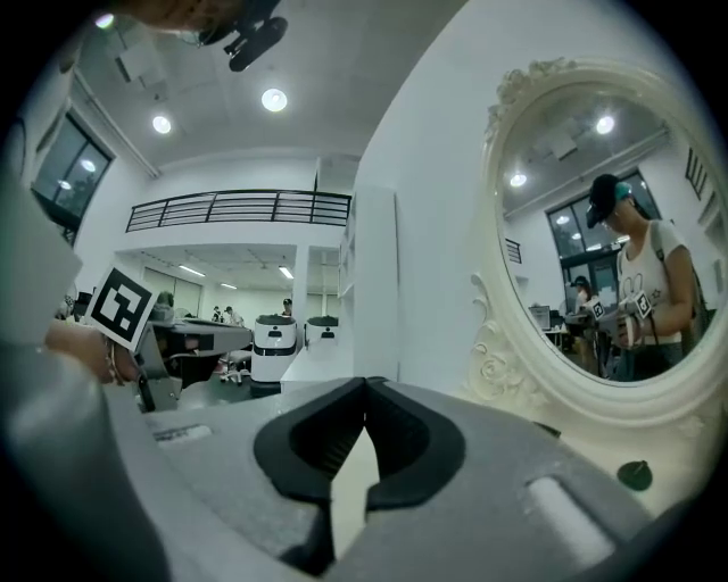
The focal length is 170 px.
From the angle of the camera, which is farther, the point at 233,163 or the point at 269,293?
the point at 269,293

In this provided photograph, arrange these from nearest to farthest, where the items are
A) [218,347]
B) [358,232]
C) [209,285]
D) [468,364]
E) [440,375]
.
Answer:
[218,347] → [468,364] → [440,375] → [358,232] → [209,285]

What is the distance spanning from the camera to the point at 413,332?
764mm

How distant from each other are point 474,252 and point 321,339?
2.013m

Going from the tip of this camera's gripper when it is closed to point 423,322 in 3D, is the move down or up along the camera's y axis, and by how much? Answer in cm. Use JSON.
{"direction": "down", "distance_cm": 7.6}

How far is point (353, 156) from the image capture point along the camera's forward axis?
3.720 m

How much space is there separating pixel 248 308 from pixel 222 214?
3.029 m

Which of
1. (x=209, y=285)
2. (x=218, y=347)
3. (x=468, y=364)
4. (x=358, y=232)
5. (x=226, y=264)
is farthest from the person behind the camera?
(x=209, y=285)

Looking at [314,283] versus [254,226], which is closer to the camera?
[254,226]

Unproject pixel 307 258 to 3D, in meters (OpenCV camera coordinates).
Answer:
(-1.053, -0.621, 3.065)

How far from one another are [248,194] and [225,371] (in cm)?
361.1

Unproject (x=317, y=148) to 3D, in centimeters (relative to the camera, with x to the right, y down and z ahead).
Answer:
(-115.3, -358.0, 344.7)

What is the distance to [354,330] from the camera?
845 millimetres

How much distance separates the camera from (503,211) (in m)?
0.339

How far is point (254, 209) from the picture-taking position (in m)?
3.043

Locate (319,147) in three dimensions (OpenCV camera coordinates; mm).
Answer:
(-1121, -3597, 3427)

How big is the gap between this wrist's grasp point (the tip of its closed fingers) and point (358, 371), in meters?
0.790

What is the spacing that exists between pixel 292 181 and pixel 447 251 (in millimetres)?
4360

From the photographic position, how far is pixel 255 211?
9.969ft

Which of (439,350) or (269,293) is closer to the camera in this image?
(439,350)

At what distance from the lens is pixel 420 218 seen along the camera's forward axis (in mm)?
754

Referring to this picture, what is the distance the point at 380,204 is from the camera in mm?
1014

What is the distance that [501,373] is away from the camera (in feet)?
0.938

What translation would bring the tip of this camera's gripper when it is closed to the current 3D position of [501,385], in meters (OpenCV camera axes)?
(0.304, 0.151, 0.179)

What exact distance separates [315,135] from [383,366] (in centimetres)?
486.3

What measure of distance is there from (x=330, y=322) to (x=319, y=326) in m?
0.158

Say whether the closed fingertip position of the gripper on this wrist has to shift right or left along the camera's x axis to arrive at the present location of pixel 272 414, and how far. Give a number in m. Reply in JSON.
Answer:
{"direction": "left", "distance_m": 0.031}
